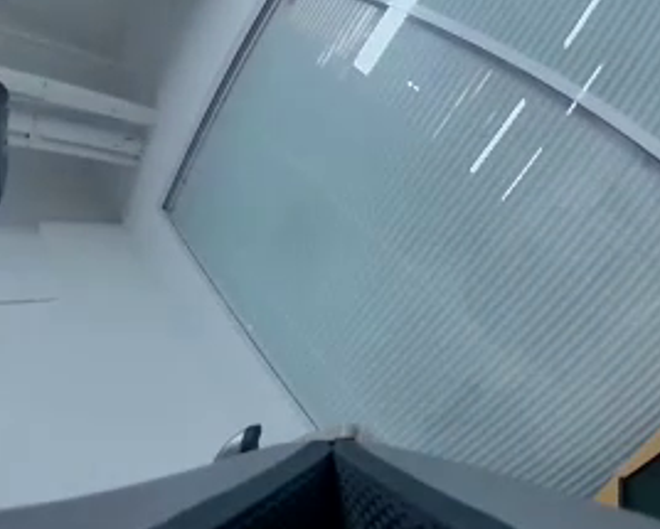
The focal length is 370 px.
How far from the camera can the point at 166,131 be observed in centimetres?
145.9

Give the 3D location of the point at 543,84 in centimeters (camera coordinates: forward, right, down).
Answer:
(69.9, 46.6, -39.3)

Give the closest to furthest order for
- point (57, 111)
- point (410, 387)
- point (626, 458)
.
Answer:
point (626, 458) → point (410, 387) → point (57, 111)

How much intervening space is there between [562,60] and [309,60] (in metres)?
0.713

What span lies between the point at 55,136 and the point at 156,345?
3.092 ft

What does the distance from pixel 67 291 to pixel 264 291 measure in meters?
0.761

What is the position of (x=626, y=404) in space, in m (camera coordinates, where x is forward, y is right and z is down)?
(0.618, 0.608, 0.291)

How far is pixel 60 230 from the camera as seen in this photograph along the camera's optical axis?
55.70 inches

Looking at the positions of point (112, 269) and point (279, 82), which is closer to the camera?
point (279, 82)

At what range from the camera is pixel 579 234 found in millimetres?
679

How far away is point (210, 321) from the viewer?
1279mm

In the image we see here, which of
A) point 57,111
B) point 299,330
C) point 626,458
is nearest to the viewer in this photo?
point 626,458

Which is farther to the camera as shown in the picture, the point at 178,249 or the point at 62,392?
the point at 178,249

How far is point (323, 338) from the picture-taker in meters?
1.036

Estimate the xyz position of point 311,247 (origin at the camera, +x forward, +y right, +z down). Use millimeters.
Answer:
(1054, -52, -49)

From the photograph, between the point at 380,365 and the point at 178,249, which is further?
the point at 178,249

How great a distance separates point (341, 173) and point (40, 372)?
1.059m

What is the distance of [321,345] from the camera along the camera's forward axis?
1039 millimetres

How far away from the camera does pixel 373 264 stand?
0.947 metres

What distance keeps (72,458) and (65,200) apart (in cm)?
129.6

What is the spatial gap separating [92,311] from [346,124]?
1.081 metres

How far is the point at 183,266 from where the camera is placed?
1370mm

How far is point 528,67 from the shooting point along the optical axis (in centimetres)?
70.6
